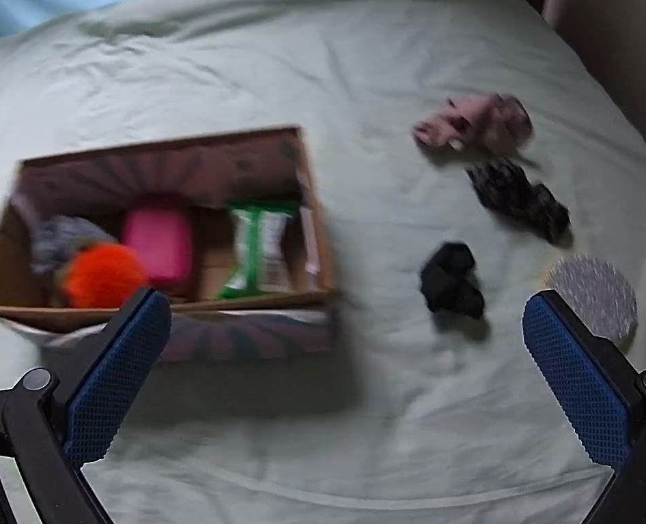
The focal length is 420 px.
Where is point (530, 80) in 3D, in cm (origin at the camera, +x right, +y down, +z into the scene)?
(30.7, -25.5, 52.2)

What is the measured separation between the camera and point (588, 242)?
1.303 feet

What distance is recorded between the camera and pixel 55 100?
0.556 m

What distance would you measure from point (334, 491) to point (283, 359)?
4.94 inches

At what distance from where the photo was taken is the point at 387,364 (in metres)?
0.360

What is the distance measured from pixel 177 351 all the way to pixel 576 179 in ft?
1.553

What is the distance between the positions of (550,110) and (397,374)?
413 mm

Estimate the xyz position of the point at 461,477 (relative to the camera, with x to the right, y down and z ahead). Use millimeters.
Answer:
(108, 183, 302)

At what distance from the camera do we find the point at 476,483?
29.7 cm

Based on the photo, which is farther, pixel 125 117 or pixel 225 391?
pixel 125 117

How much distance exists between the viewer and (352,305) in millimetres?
389

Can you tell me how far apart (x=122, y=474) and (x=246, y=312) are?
0.671 feet

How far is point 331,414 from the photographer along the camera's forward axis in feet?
1.122

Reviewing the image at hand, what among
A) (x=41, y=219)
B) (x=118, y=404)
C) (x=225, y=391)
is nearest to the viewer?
(x=118, y=404)

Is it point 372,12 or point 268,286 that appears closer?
point 268,286

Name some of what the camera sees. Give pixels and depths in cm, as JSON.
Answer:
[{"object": "pink pouch", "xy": [158, 243], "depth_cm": 38.3}, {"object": "green packet", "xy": [260, 256], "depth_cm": 37.4}, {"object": "pink scrunchie", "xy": [475, 120], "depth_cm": 43.3}, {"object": "orange pompom", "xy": [103, 277], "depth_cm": 31.5}, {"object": "round silver sponge", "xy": [595, 301], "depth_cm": 34.3}, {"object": "grey cloth", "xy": [59, 236], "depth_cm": 33.6}]

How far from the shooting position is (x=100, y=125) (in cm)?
52.2

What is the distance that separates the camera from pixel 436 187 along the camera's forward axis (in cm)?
44.8
